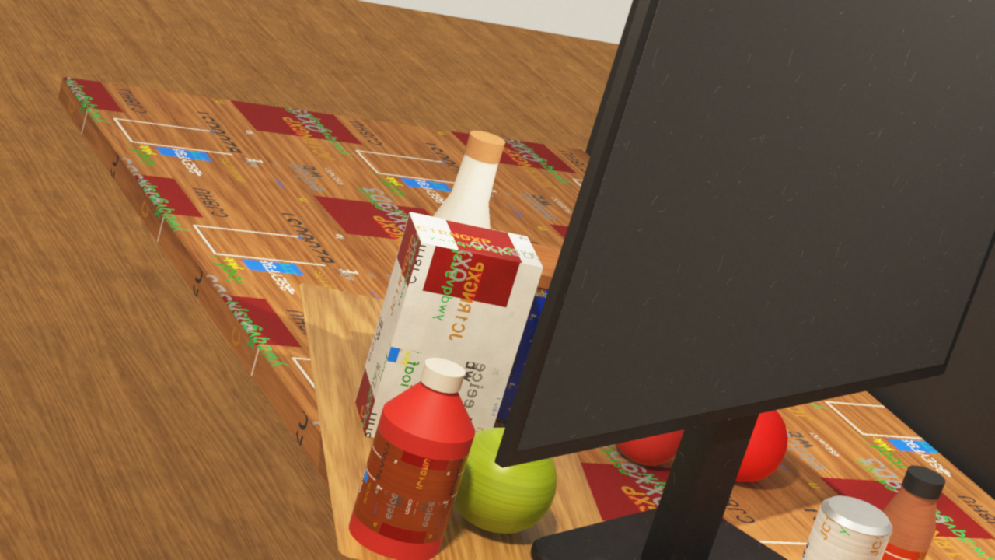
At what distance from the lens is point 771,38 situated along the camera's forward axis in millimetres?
1473

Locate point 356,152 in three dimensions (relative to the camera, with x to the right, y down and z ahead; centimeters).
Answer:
(-15.7, -14.1, 250.6)

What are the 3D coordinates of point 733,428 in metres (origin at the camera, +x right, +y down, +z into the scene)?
(0.176, 0.111, 1.687)

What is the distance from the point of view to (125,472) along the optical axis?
3.401 meters

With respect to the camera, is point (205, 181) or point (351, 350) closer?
point (351, 350)

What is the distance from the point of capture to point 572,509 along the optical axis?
1.792 m

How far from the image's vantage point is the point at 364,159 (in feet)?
8.170

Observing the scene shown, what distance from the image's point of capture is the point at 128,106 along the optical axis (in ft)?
7.971

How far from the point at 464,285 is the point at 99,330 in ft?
7.183

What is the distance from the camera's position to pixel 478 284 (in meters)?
1.775

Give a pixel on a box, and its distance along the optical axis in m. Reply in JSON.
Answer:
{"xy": [451, 314], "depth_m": 1.781}

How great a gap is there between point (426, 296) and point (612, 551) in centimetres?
24.7

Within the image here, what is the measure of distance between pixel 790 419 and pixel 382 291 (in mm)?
401

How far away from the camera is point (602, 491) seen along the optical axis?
1842mm

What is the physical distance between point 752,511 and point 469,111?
3.985 meters

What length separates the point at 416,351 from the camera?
178.8 cm

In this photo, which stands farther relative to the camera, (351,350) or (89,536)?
(89,536)

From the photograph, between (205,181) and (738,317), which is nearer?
(738,317)
